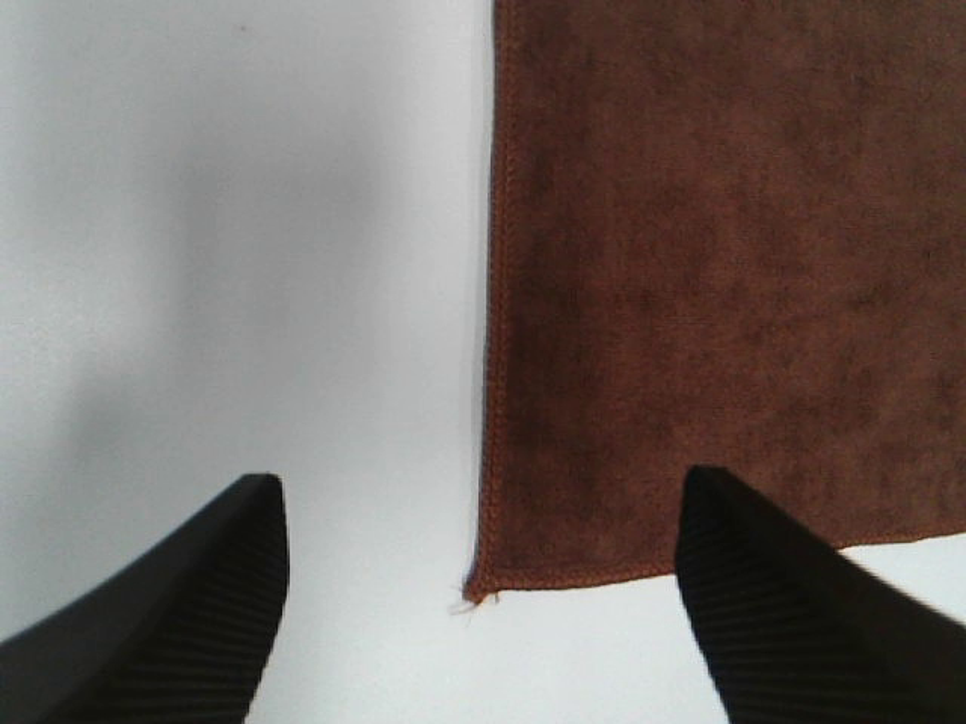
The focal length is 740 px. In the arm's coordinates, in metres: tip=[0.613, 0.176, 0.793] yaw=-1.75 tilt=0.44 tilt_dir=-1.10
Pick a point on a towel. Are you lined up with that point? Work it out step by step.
Towel: pixel (725, 272)
Where the gripper would land: (378, 428)
Offset right in the picture ≈ 0.102 m
Offset up in the picture ≈ 0.039 m
Picture right, in the arm's axes = (cos(yaw), sin(yaw)) = (cos(-1.75), sin(-1.75)) = (-0.178, -0.984)
Picture up, in the arm's axes = (-sin(yaw), cos(yaw)) = (0.984, -0.178)
Move = offset right × picture right + offset up × picture up = 0.102 × (-0.178, -0.984) + 0.039 × (0.984, -0.178) = (0.020, -0.107) m
New position = tip + move = (0.613, 0.176) + (0.020, -0.107) = (0.633, 0.069) m
Length of the move = √(0.020² + (-0.107)²) = 0.109 m
Lined up (within 0.02 m)? 0.109 ≥ 0.02, so no
